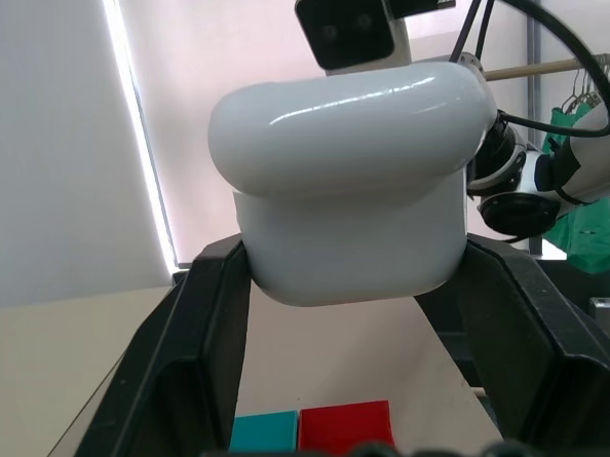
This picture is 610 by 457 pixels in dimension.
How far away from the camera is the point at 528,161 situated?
334mm

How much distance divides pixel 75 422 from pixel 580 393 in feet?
1.483

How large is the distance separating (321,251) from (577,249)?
987 mm

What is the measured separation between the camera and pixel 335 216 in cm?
8.5

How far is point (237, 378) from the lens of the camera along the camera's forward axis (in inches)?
3.20

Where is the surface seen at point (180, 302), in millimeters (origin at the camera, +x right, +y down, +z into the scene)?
(-21, 13, 70)

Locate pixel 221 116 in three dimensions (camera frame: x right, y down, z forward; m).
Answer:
(-0.015, -0.020, 0.074)

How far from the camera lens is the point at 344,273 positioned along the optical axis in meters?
0.090

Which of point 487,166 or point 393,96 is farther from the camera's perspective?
point 487,166

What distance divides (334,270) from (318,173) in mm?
26

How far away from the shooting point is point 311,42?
7.36 inches

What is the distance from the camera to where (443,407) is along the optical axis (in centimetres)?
32.0

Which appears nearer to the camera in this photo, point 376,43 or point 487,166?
point 376,43

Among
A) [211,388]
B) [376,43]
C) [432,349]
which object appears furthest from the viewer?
[432,349]

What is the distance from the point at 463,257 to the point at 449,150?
33 mm

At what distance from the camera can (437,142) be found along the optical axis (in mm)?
69

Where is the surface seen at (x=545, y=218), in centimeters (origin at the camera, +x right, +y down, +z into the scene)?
(20.9, -0.9, 34.2)

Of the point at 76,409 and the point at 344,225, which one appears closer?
the point at 344,225

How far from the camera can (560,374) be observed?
0.059 meters

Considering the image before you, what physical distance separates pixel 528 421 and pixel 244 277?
0.062 metres

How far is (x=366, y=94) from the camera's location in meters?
0.070

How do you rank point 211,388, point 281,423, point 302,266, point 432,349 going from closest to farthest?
1. point 211,388
2. point 302,266
3. point 281,423
4. point 432,349

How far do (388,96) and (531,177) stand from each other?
321mm
